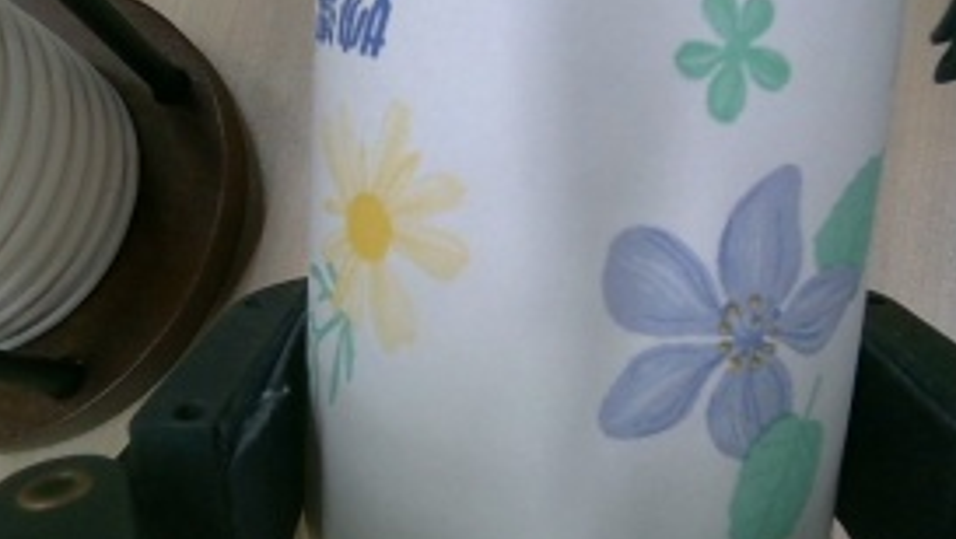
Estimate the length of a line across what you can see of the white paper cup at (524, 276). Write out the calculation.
Actual size ~ 4.5 cm
Edge pixels: (314, 270), (863, 286)
Size in the image = sqrt((863 - 314)**2 + (286 - 270)**2) = 549 px
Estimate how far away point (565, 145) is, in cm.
4.9
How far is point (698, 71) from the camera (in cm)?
4.8
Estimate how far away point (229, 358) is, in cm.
7.4
